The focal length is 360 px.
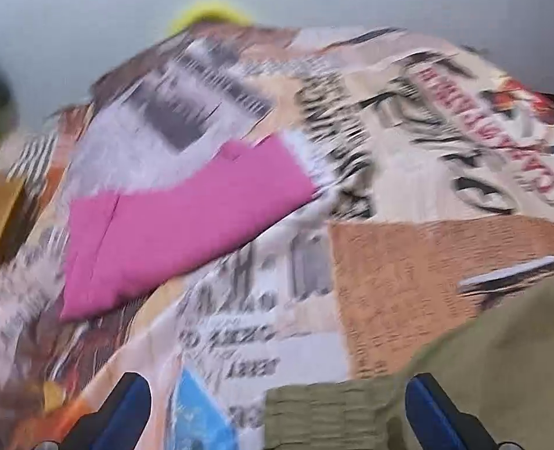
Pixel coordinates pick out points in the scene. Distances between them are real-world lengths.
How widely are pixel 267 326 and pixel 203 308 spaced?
0.046 metres

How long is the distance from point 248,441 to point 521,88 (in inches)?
21.19

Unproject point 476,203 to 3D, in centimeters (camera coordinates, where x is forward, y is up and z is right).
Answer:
(28.5, 2.5, 17.8)

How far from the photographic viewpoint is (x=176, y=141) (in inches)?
18.03

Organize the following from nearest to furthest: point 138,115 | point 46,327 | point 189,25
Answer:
point 46,327 → point 138,115 → point 189,25

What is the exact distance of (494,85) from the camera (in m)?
0.410

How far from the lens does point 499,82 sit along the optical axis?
1.351 feet

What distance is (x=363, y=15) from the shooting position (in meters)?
1.249

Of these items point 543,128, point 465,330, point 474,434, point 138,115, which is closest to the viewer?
point 474,434

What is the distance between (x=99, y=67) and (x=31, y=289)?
4.060 feet

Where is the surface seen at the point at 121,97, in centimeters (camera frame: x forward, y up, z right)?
(51.4, 21.4, -24.7)

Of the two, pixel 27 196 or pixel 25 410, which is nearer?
pixel 25 410

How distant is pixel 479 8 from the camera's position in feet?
4.029

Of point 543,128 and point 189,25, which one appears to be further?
point 189,25

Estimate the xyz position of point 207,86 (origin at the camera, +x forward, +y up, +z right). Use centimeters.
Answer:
(48.6, 20.4, -9.9)

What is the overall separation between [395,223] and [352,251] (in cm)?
5.0

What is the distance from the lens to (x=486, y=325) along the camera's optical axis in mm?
169

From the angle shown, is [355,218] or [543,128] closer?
[355,218]

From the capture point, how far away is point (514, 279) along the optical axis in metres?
0.238

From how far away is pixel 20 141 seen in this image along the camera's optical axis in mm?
706

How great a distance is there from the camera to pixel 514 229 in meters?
0.263

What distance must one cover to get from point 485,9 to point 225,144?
1.626m

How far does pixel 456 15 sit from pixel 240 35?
1.271 meters
